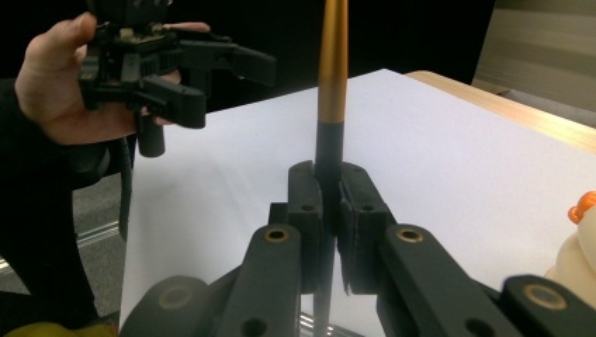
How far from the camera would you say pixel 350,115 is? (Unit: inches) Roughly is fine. About 19 inches.
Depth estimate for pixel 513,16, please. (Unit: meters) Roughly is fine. About 1.34 meters.
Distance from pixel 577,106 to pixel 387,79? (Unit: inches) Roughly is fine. About 46 inches.
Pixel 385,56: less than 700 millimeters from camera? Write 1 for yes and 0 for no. 0
